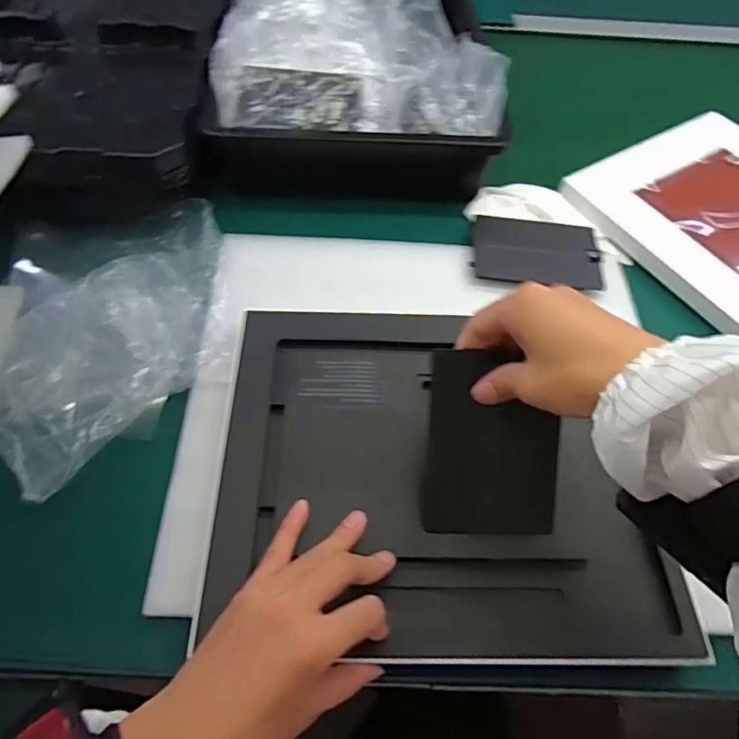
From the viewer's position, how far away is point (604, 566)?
0.342 meters

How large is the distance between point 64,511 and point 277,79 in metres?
0.437

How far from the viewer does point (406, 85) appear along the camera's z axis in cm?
56.2

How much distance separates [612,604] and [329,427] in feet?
0.692

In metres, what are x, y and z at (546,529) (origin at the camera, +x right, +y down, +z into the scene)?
(0.113, 0.102, 0.346)

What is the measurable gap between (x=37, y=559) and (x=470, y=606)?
1.195ft

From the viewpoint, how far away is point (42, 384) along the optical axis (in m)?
0.396

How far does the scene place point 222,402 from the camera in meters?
0.387

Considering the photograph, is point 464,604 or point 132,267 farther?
point 132,267

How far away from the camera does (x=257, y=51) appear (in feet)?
1.645

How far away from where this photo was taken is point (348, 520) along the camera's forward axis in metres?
0.338

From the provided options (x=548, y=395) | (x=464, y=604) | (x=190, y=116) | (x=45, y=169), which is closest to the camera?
(x=548, y=395)

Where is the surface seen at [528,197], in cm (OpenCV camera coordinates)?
(16.1, -17.6, 54.2)

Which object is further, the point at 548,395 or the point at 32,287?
the point at 32,287

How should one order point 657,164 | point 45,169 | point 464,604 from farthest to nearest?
point 657,164
point 45,169
point 464,604

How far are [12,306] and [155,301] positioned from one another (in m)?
0.132

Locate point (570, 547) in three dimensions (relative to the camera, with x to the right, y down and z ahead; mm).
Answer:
(129, 114, 348)

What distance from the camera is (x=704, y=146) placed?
0.587 metres

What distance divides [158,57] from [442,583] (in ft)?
1.971

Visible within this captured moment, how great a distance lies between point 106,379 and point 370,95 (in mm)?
365

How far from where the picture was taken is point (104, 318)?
0.416m

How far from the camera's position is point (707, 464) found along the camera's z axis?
207mm

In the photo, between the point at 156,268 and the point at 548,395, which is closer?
the point at 548,395
